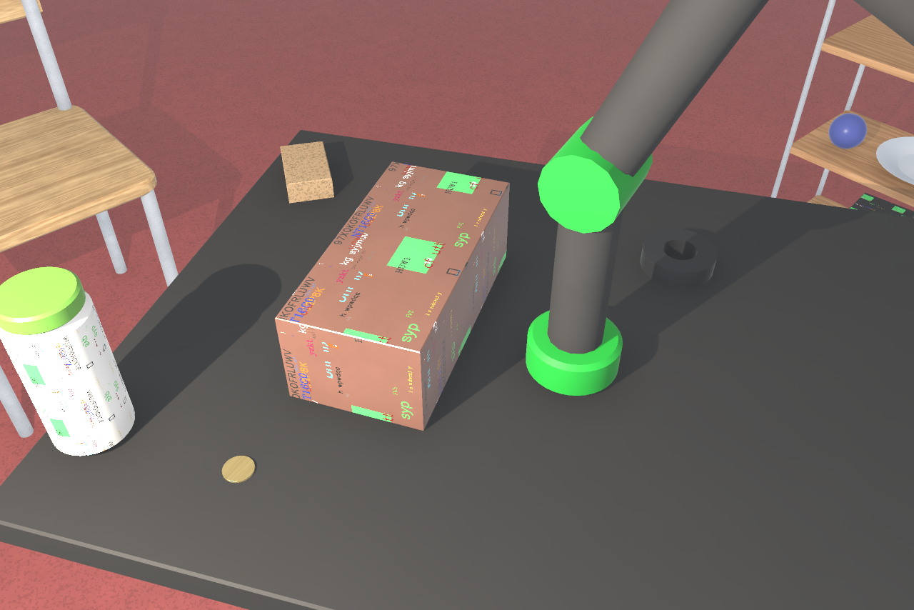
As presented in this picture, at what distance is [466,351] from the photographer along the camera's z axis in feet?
2.318

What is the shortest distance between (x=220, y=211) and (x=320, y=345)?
1819mm

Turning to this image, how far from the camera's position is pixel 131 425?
0.635 metres

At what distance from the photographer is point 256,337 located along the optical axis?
0.720 metres

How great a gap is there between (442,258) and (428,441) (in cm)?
14.6

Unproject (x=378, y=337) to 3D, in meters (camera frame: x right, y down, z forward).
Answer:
(-0.056, 0.023, 0.595)

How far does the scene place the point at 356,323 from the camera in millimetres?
606

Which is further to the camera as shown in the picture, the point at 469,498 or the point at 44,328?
the point at 469,498

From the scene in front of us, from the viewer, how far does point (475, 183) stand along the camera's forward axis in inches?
29.40

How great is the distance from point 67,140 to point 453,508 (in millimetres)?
1462

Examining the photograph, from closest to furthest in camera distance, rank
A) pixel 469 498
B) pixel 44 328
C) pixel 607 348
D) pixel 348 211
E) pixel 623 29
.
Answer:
pixel 44 328 < pixel 469 498 < pixel 607 348 < pixel 348 211 < pixel 623 29

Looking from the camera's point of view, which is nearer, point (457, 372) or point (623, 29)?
point (457, 372)

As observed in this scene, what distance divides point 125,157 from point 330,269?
1182 millimetres

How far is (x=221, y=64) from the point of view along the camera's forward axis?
3024 mm

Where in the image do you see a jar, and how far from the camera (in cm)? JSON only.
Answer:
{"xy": [64, 360], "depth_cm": 55.5}

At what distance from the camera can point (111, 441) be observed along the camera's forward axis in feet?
2.026

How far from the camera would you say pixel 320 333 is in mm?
605

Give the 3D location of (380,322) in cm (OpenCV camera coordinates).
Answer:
(-5.7, 1.3, 60.7)
